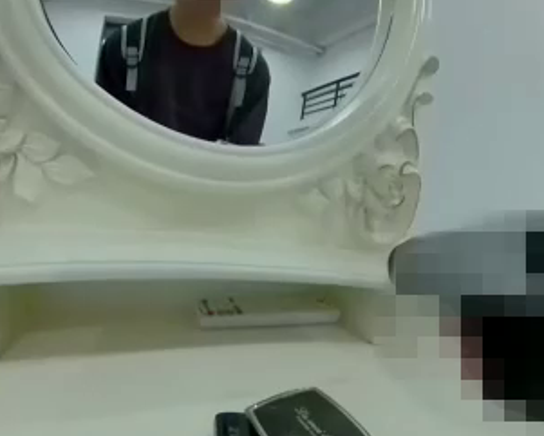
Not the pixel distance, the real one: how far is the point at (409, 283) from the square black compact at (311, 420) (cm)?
10.3 cm
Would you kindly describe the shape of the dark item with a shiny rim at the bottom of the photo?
It is roughly rectangular with rounded corners.
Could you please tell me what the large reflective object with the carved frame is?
A mirror
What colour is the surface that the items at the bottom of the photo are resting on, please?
Creamy white
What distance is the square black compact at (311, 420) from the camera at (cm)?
13.6 cm
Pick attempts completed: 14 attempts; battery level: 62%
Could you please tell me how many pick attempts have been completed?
So far, 14 pick attempts have been completed.
